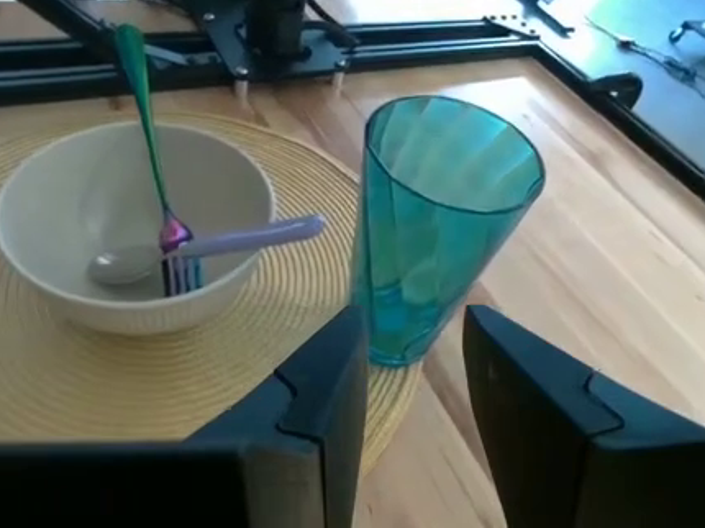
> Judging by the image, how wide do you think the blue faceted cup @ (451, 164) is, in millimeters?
I'd put it at 74 mm.
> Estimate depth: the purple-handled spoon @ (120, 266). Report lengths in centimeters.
The purple-handled spoon @ (120, 266) sits about 33.4 cm away.
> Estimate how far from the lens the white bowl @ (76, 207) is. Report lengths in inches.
Roughly 13.4 in from the viewpoint.
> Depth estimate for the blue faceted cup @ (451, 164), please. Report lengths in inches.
The depth is 11.8 in.
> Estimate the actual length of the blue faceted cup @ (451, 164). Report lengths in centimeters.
14.0 cm, roughly.
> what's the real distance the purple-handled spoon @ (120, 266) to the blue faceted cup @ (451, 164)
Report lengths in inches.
They're about 8.4 in apart.
